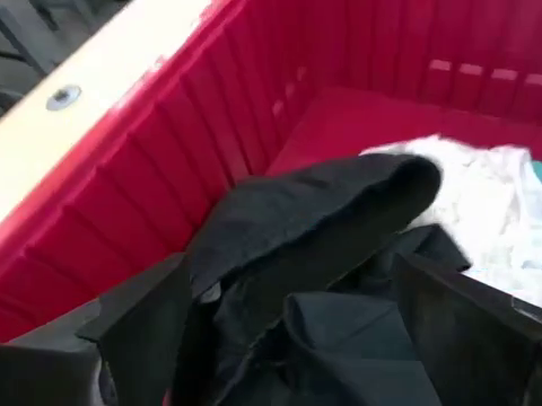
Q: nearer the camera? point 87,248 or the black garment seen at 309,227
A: point 87,248
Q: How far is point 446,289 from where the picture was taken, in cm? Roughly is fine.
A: 8 centimetres
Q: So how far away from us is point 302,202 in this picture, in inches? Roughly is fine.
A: 12 inches
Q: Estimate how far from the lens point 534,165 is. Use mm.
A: 364 millimetres
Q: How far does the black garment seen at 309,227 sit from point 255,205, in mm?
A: 52 millimetres
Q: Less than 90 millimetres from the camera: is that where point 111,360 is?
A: yes
